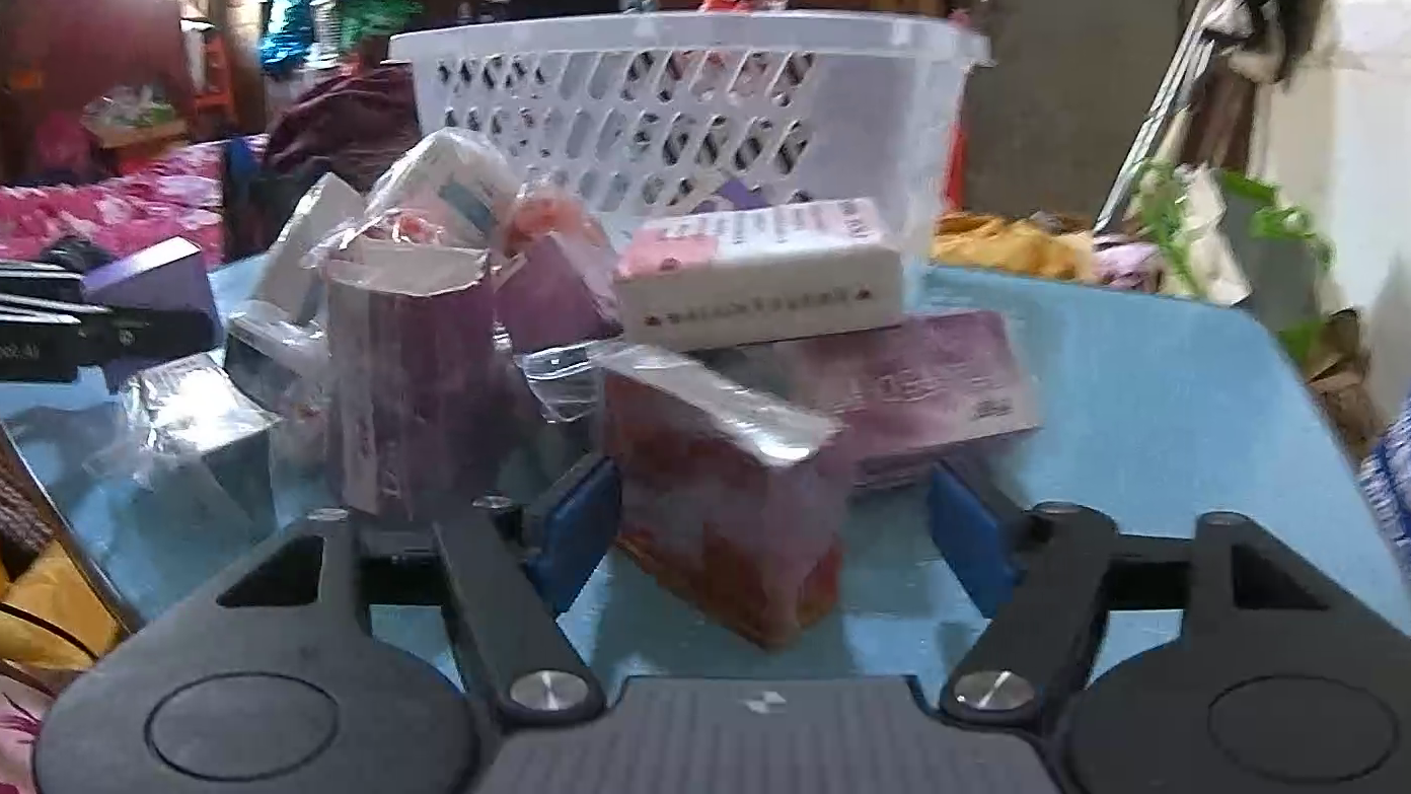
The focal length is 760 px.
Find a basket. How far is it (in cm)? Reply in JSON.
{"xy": [683, 99], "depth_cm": 28.4}
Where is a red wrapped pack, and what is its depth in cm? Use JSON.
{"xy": [725, 495], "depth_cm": 12.9}
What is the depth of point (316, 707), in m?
0.047
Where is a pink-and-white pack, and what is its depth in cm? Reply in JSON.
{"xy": [766, 273], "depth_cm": 15.6}
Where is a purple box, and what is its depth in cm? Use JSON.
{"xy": [157, 281], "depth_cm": 19.3}
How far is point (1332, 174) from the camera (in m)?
0.946
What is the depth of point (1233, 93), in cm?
139.6
